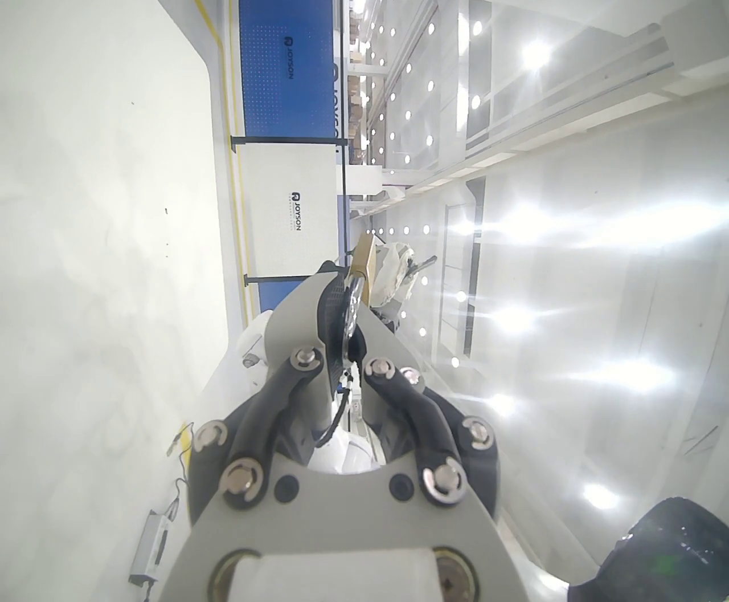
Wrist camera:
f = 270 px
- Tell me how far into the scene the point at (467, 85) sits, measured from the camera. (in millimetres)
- 4559 millimetres
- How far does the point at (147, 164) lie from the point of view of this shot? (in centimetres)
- 32.5 centimetres
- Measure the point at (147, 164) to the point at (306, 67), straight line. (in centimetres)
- 313.7 centimetres
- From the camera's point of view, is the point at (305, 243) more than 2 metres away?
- yes
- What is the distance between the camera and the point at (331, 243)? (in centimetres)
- 310.4 centimetres
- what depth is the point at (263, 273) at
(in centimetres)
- 310.6 centimetres
